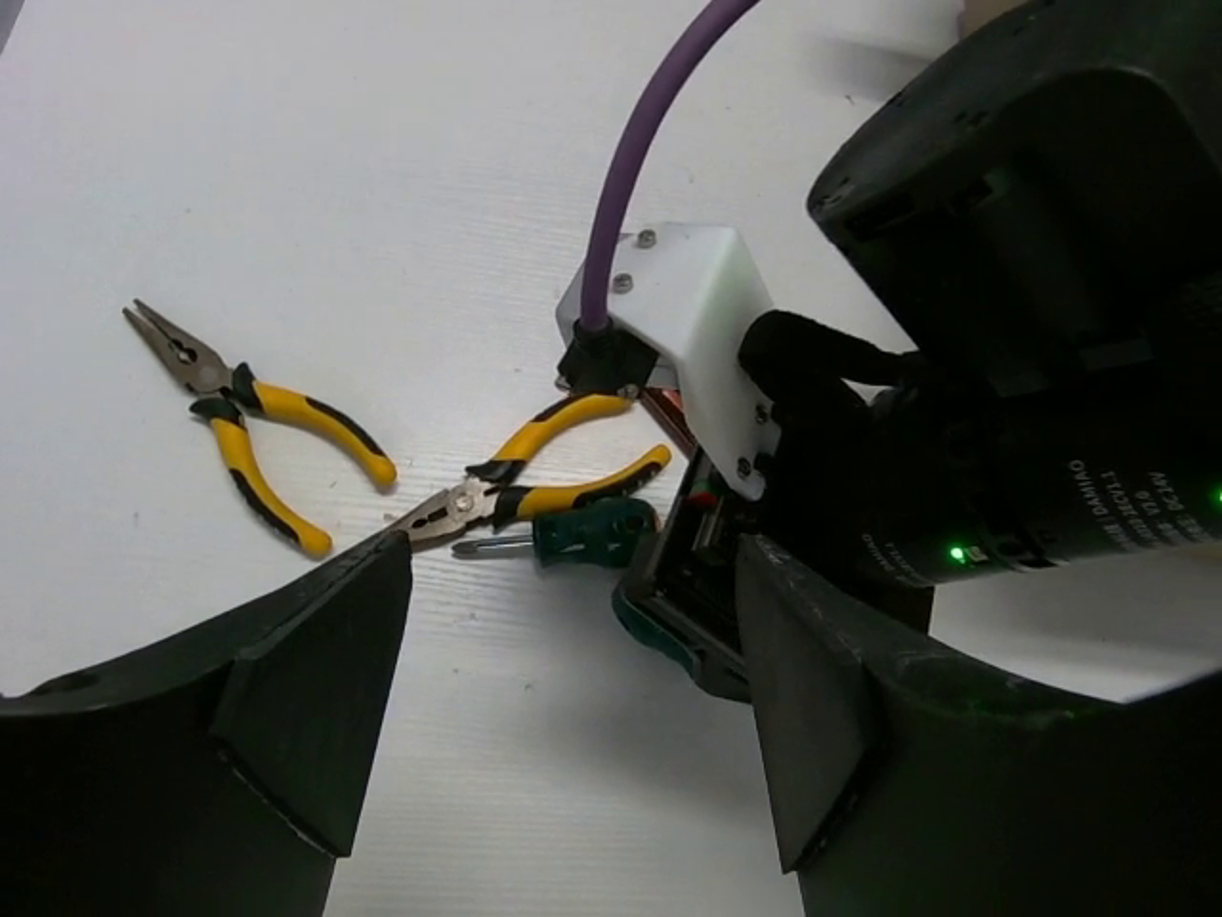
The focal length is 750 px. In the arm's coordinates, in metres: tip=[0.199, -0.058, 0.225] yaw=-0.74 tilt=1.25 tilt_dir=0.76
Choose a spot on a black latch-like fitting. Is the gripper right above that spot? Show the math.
Black latch-like fitting: pixel (604, 362)
Going straight down, the gripper lands at: (497, 663)
Error right in the image ≈ 0.013 m
Error up in the image ≈ 0.062 m
Image right, in the arm's axes = (cos(yaw), sin(yaw)) = (cos(-0.74), sin(-0.74)) = (0.738, -0.674)
Image up, in the arm's axes = (-sin(yaw), cos(yaw)) = (0.674, 0.738)
Move = error right * image right + error up * image up = 0.013 * (0.738, -0.674) + 0.062 * (0.674, 0.738) = (0.051, 0.037) m
New position = tip + move = (0.199, -0.058) + (0.051, 0.037) = (0.250, -0.021) m
Distance to move = sqrt(0.051^2 + 0.037^2) = 0.063 m
Lined up (within 0.02 m)? 0.063 >= 0.02, so no
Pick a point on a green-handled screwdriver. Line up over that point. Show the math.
Green-handled screwdriver: pixel (600, 533)
Going straight down, the gripper lands at: (497, 663)
Error right in the image ≈ 0.043 m
Error up in the image ≈ 0.057 m
Image right, in the arm's axes = (cos(yaw), sin(yaw)) = (cos(-0.74), sin(-0.74)) = (0.738, -0.674)
Image up, in the arm's axes = (-sin(yaw), cos(yaw)) = (0.674, 0.738)
Move = error right * image right + error up * image up = 0.043 * (0.738, -0.674) + 0.057 * (0.674, 0.738) = (0.070, 0.013) m
New position = tip + move = (0.199, -0.058) + (0.070, 0.013) = (0.269, -0.045) m
Distance to move = sqrt(0.070^2 + 0.013^2) = 0.071 m
Lined up before the move (within 0.02 m)? 0.071 >= 0.02, so no
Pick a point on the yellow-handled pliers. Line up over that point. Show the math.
Yellow-handled pliers: pixel (226, 390)
Going straight down, the gripper lands at: (497, 663)
Error right in the image ≈ -0.138 m
Error up in the image ≈ 0.126 m
Image right, in the arm's axes = (cos(yaw), sin(yaw)) = (cos(-0.74), sin(-0.74)) = (0.738, -0.674)
Image up, in the arm's axes = (-sin(yaw), cos(yaw)) = (0.674, 0.738)
Move = error right * image right + error up * image up = -0.138 * (0.738, -0.674) + 0.126 * (0.674, 0.738) = (-0.017, 0.186) m
New position = tip + move = (0.199, -0.058) + (-0.017, 0.186) = (0.182, 0.128) m
Distance to move = sqrt((-0.017)^2 + 0.186^2) = 0.187 m
Lined up before the move (within 0.02 m)? 0.187 >= 0.02, so no
